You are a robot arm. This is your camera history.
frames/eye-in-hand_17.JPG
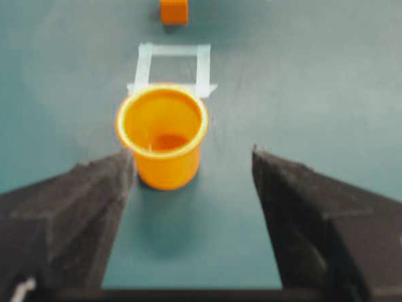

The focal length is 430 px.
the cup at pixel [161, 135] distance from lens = 30.7 cm
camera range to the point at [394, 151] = 31.7 cm
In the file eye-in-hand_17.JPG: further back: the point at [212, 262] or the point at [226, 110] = the point at [226, 110]
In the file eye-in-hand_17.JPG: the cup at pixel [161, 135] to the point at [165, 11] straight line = 14.4 cm
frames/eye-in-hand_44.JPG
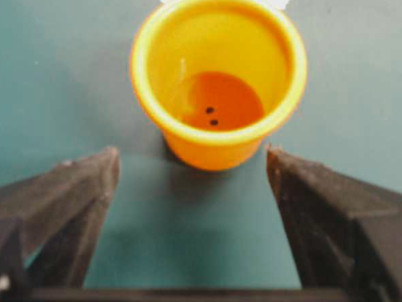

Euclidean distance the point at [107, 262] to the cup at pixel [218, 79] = 8.0 cm
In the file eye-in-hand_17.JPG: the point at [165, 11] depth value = 39.2 cm
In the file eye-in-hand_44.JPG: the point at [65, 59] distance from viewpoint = 18.7 cm
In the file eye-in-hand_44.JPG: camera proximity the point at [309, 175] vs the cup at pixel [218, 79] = the point at [309, 175]
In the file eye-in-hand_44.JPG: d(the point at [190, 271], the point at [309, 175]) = 6.3 cm
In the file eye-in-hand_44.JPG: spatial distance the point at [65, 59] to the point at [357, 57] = 12.8 cm
